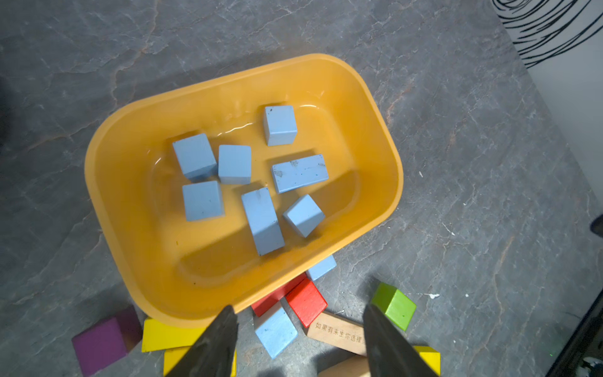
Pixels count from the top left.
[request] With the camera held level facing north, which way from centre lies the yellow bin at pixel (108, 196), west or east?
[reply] West.
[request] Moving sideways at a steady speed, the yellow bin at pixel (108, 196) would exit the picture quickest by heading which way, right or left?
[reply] Left.
